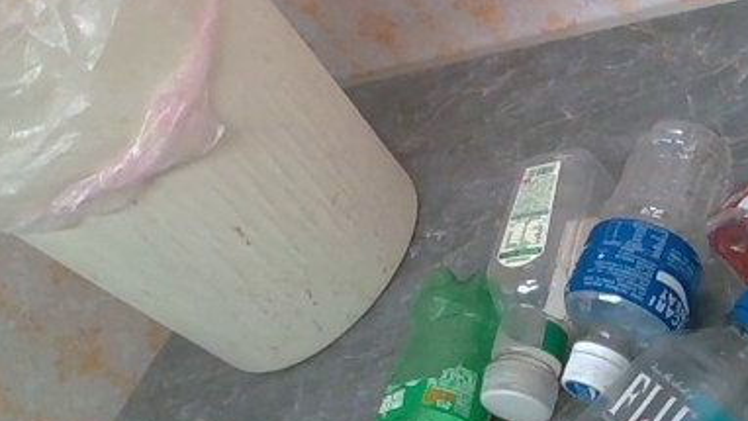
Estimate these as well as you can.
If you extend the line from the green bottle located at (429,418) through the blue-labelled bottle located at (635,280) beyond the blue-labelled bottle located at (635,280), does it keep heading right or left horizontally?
right
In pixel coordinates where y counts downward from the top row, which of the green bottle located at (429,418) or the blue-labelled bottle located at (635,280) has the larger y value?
the green bottle
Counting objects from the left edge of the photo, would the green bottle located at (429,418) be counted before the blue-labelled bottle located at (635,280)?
yes
